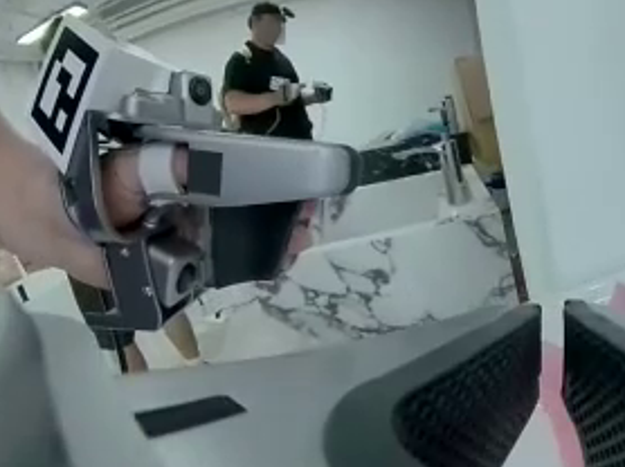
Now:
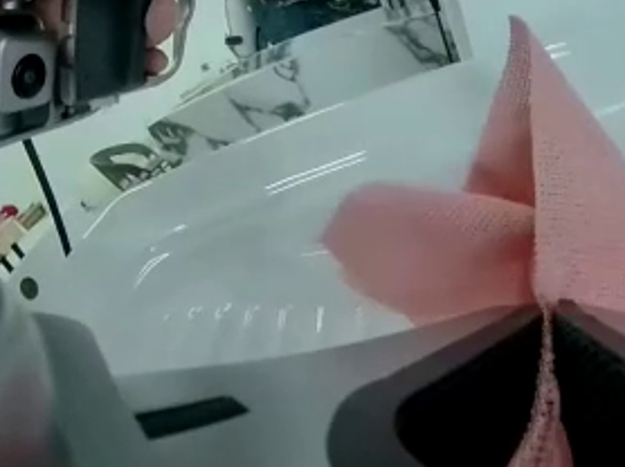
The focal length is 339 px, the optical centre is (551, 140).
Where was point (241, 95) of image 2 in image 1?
[339, 258]
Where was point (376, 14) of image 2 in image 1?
[428, 179]
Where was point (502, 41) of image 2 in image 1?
[573, 275]
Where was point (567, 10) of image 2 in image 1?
[611, 255]
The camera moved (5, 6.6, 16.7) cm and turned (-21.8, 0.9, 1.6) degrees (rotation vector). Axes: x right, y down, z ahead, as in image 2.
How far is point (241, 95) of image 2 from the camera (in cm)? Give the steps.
In image 1: (339, 258)
Lens distortion: too large to triangulate
Depth: about 34.0 cm
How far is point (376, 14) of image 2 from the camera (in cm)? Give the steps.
In image 1: (428, 179)
Lens distortion: too large to triangulate
Depth: about 71.0 cm
